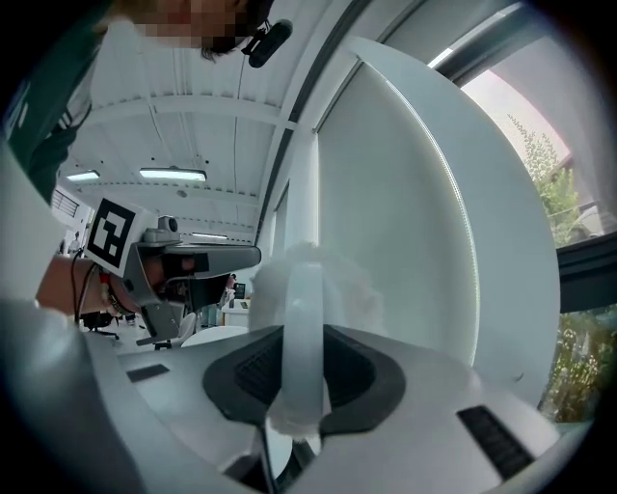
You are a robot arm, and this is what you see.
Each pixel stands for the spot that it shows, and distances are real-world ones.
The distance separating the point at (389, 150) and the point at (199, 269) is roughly 25.0in.
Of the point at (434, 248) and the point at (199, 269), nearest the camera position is the point at (199, 269).
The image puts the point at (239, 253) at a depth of 6.2in.
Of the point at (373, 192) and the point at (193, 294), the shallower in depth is the point at (193, 294).
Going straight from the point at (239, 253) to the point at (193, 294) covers 3.6in.
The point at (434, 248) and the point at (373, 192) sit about 12.3in from each other.
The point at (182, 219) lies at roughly 141.5in from the camera.
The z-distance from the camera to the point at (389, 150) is 16.8in.
